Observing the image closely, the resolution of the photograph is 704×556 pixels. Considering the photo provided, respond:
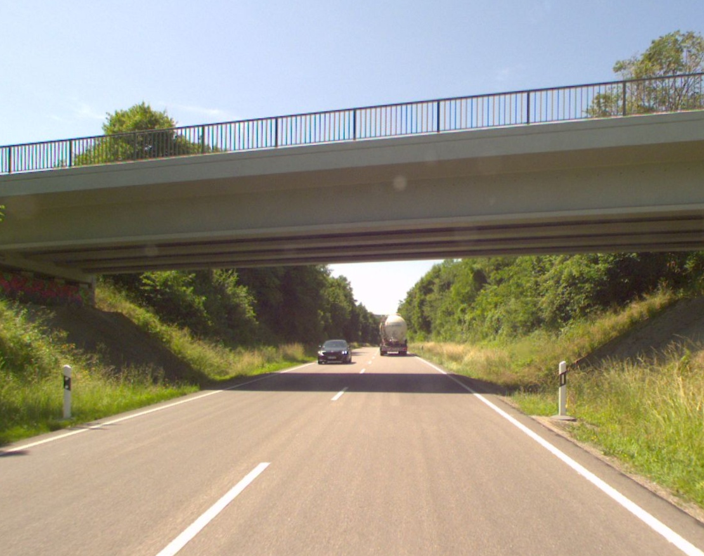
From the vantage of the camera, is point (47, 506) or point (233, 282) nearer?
point (47, 506)

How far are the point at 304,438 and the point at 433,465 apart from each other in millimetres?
2758

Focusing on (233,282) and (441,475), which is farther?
(233,282)

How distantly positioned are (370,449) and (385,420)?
10.4 feet

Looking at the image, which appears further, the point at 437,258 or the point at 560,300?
the point at 560,300

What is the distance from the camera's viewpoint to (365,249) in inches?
945

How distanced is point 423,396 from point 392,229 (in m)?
5.89

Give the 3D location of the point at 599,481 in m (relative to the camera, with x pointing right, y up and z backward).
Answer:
(2.59, -2.09, -6.08)

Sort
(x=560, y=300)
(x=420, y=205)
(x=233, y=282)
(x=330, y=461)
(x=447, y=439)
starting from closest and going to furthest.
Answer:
(x=330, y=461) → (x=447, y=439) → (x=420, y=205) → (x=560, y=300) → (x=233, y=282)

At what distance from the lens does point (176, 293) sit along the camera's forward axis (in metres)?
34.9

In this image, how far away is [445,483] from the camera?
6.26 m

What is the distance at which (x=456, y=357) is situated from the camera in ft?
121

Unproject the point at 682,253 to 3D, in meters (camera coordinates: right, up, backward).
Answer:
(14.55, 1.08, -26.07)

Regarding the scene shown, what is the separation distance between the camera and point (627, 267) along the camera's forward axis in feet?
89.2

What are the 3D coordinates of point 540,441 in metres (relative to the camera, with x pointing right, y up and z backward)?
(2.71, -2.32, -8.46)

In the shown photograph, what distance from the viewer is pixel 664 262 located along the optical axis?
26328 millimetres

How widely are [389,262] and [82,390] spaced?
1503 cm

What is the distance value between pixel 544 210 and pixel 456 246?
17.4 ft

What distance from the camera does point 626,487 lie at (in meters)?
5.76

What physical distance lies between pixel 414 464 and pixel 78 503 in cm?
362

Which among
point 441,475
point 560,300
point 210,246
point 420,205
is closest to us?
point 441,475

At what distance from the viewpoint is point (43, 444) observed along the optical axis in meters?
9.29

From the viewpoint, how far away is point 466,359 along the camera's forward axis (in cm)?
3309
